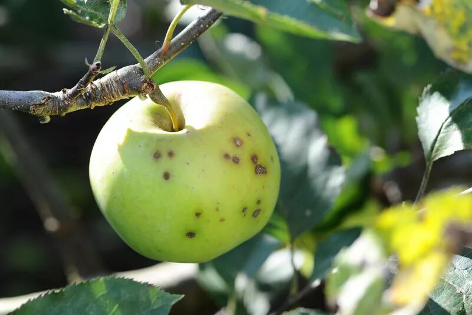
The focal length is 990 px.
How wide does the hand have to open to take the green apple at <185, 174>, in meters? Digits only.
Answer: 0.068
